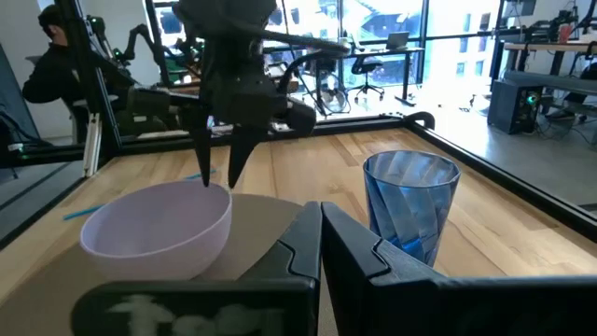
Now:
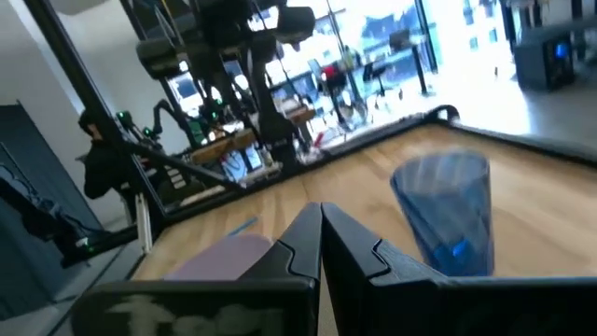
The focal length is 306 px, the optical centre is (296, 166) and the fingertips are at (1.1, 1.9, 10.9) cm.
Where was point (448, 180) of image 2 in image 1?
[419, 176]
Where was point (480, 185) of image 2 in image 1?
[448, 188]
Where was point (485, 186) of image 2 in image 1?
[451, 190]
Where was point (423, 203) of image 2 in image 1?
[389, 194]
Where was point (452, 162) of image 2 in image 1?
[427, 161]
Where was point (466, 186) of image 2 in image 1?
[435, 185]
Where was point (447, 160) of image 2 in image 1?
[422, 157]
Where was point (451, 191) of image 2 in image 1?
[419, 187]
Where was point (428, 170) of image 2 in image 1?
[401, 163]
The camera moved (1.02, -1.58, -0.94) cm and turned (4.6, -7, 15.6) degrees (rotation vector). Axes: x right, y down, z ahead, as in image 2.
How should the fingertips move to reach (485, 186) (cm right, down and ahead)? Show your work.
Match in image 1: (451, 190)
Lens distortion: small
Without the rotation = (451, 190) rotated by (-4.6, 7, -15.6) degrees = (506, 166)
Shift in x = 506 - 485 = 21 px
Pixels from centre = 506 - 296 = 210 px
Depth = (focal length * move right - pixels from centre * move ahead) / shift = (306 * 1.02 - 210 * (-0.94)) / 21 = (312.12 - (-197.4)) / 21 = 509.52 / 21 = 24.3 cm
Right of the camera ≈ 15.2 cm
Down from the camera ≈ 1.6 cm
From the fingertips = (right, down, depth) - fingertips = (15.2, 1.6, 24.3) - (1.1, 1.9, 10.9) = (14.1, -0.3, 13.4) cm
Would the fingertips close on that exact spot? no
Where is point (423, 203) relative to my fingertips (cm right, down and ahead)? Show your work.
Match in image 1: (389, 194)
Lens distortion: small
Without the rotation = (389, 194) rotated by (-4.6, 7, -15.6) degrees = (440, 188)
Shift in x = 440 - 423 = 17 px
Pixels from centre = 440 - 296 = 144 px
Depth = (focal length * move right - pixels from centre * move ahead) / shift = (306 * 1.02 - 144 * (-0.94)) / 17 = (312.12 - (-135.36)) / 17 = 447.48 / 17 = 26.3 cm
Right of the camera = (x - centre x) * depth / focal length = (423 - 296) * 26.3 / 306 = 10.9 cm
Down from the camera = (y - centre y) * depth / focal length = (203 - 166) * 26.3 / 306 = 3.2 cm
From the fingertips = (right, down, depth) - fingertips = (10.9, 3.2, 26.3) - (1.1, 1.9, 10.9) = (9.8, 1.3, 15.4) cm
Would the fingertips close on that exact spot? no
